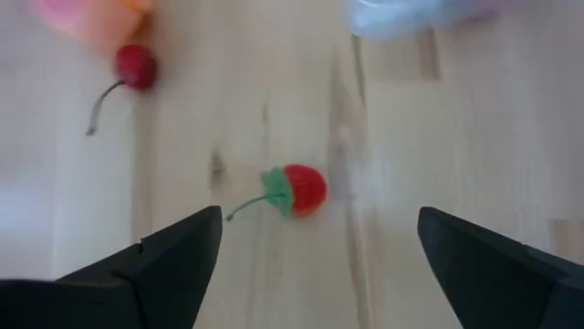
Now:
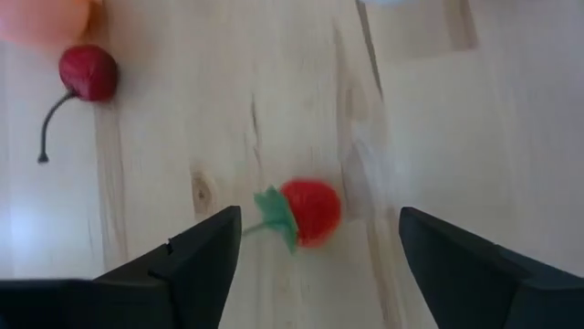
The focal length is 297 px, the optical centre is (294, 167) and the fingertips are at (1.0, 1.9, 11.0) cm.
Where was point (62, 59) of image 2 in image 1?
[117, 55]
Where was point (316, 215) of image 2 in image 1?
[308, 192]
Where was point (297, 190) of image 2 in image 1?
[294, 171]
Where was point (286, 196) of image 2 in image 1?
[285, 175]
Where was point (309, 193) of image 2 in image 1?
[303, 175]
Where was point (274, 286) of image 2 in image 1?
[268, 247]
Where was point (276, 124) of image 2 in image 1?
[281, 121]
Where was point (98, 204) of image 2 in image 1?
[132, 174]
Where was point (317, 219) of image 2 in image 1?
[308, 196]
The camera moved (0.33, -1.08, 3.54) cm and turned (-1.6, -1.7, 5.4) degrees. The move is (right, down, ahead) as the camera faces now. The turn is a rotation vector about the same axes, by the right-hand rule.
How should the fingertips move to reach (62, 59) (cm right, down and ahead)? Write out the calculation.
In image 1: (117, 55)
Lens distortion: small
Without the rotation = (117, 55) rotated by (1.6, 1.7, -5.4) degrees = (117, 64)
Disparity in x = 117 - 62 = 55 px
Pixels from centre = 117 - 294 = -177 px
Depth = (focal length * move right - pixels from centre * move ahead) / disparity = (297 * 0.33 - (-177) * 3.54) / 55 = (98.01 - (-626.58)) / 55 = 724.59 / 55 = 13.2 cm
Right of the camera ≈ -10.5 cm
Down from the camera ≈ -4.9 cm
Offset = (right, down, depth) - fingertips = (-10.5, -4.9, 13.2) - (1.0, 1.9, 11.0) = (-11.5, -6.8, 2.2) cm
Between the fingers? no
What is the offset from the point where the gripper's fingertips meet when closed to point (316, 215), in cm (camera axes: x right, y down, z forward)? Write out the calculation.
In image 1: (308, 192)
Lens distortion: small
Without the rotation = (308, 192) rotated by (1.6, 1.7, -5.4) degrees = (319, 182)
Disparity in y = 182 - 215 = -33 px
Pixels from centre = 182 - 167 = 15 px
Depth = (focal length * move down - pixels from centre * move ahead) / disparity = (297 * (-1.08) - 15 * 3.54) / (-33) = (-320.76 - 53.1) / (-33) = -373.86 / (-33) = 11.3 cm
Right of the camera = (x - centre x) * depth / focal length = (316 - 294) * 11.3 / 297 = 0.8 cm
Down from the camera = (y - centre y) * depth / focal length = (215 - 167) * 11.3 / 297 = 1.8 cm
Offset = (right, down, depth) - fingertips = (0.8, 1.8, 11.3) - (1.0, 1.9, 11.0) = (-0.2, -0.1, 0.3) cm
Between the fingers? yes
